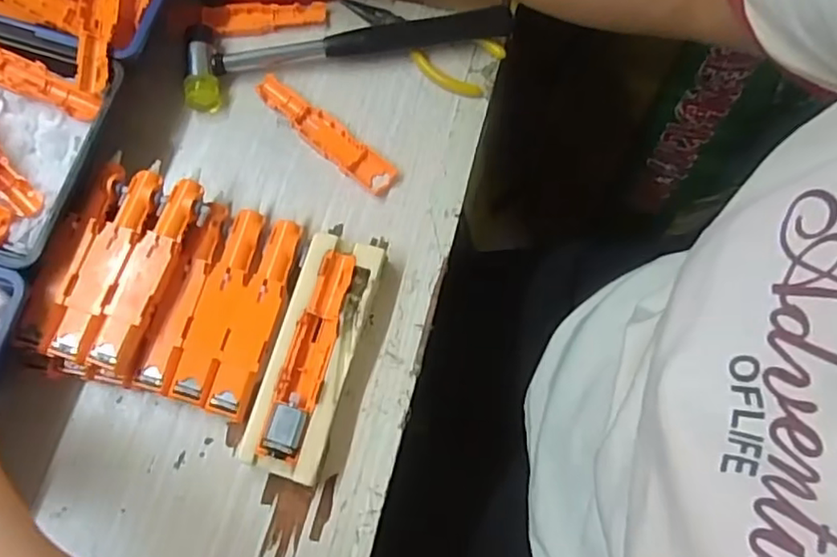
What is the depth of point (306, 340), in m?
0.35
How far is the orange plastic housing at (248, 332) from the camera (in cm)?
38.3
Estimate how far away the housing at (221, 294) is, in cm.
38.8
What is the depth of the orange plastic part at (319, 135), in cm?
43.6
